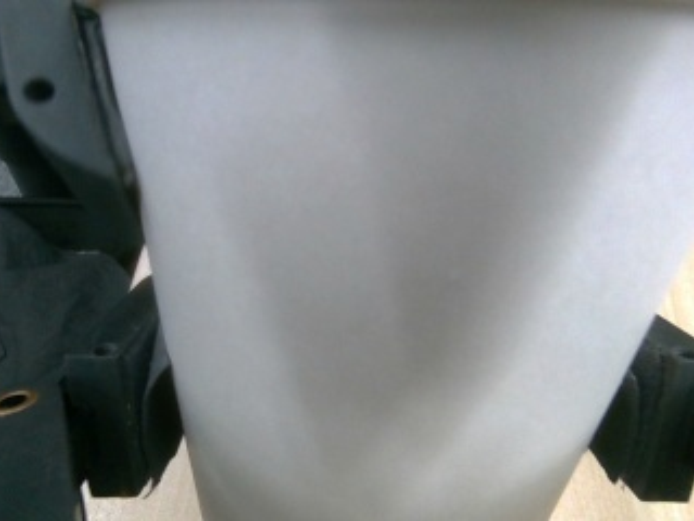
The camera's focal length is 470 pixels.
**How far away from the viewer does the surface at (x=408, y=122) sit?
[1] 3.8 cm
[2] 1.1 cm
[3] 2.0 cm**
[1]

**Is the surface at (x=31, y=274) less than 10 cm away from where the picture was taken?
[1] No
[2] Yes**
[1]

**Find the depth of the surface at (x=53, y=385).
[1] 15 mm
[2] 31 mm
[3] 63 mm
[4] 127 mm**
[3]

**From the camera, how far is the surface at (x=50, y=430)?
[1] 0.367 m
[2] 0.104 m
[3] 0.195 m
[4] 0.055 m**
[4]

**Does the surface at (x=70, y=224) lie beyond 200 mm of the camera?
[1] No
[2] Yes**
[2]

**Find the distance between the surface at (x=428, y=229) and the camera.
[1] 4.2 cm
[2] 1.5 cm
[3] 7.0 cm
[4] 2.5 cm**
[1]

